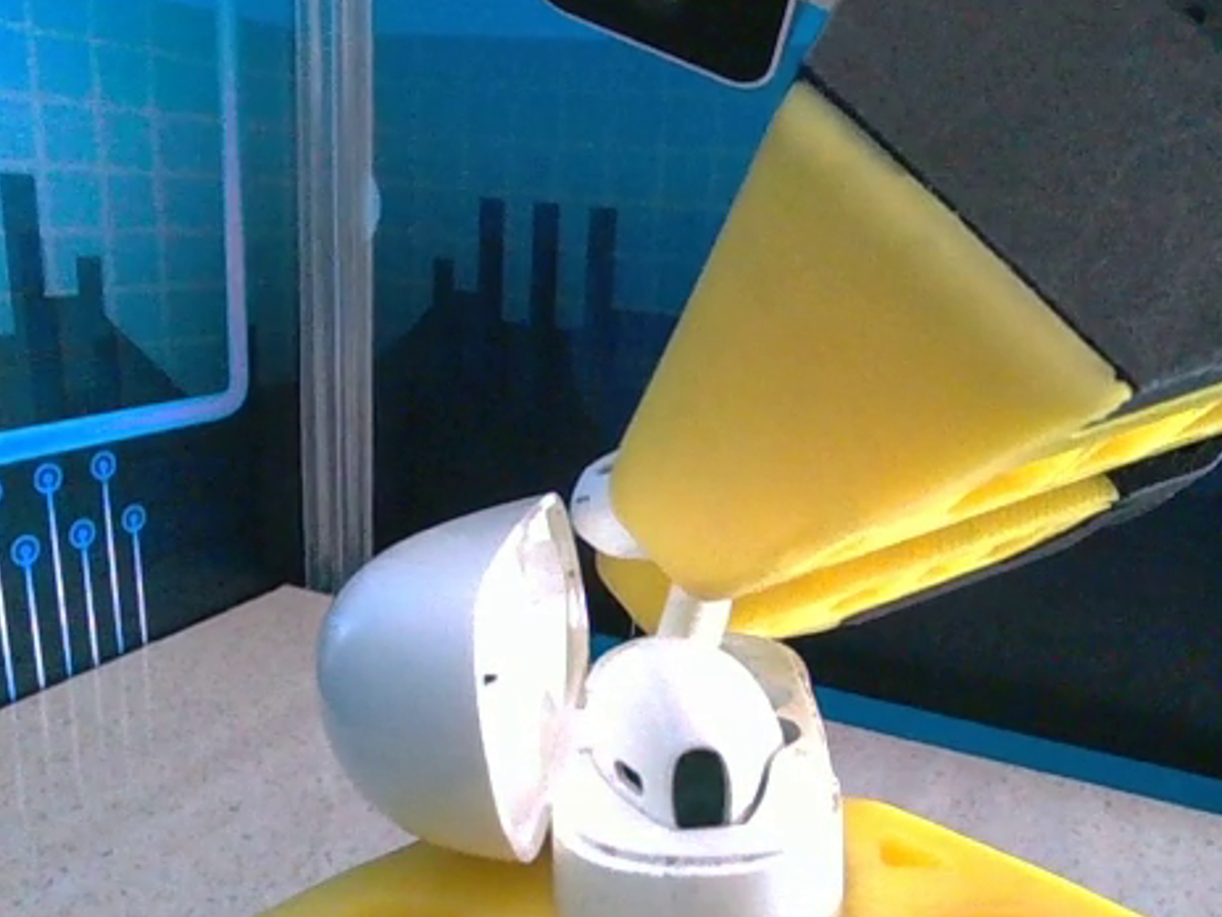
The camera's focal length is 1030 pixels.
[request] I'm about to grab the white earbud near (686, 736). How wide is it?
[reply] 1.4 centimetres.
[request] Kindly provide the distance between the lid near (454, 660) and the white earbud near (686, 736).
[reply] 1.6 centimetres.
